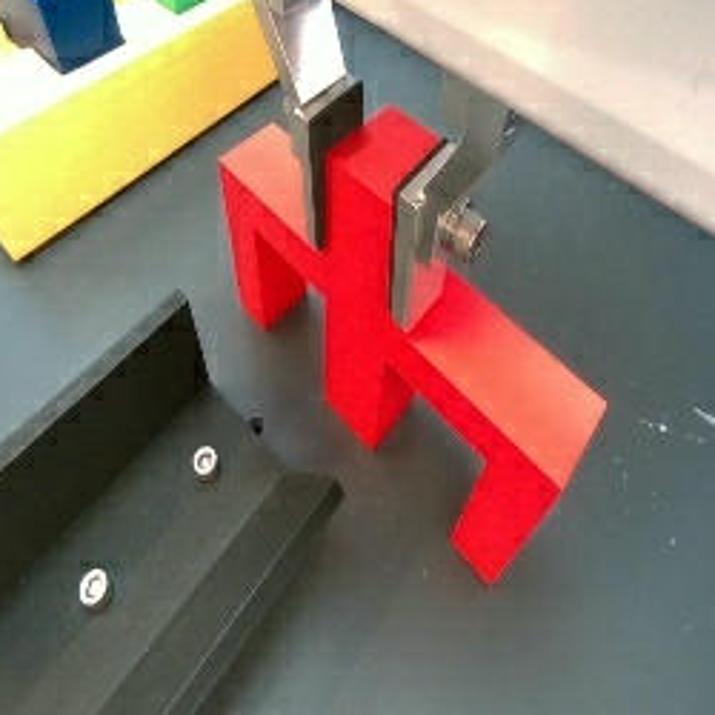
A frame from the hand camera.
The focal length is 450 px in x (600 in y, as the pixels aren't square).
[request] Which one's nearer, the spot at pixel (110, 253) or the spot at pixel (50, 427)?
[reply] the spot at pixel (50, 427)
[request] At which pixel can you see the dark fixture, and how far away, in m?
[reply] (132, 476), 0.179m
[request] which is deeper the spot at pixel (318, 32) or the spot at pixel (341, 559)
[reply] the spot at pixel (341, 559)
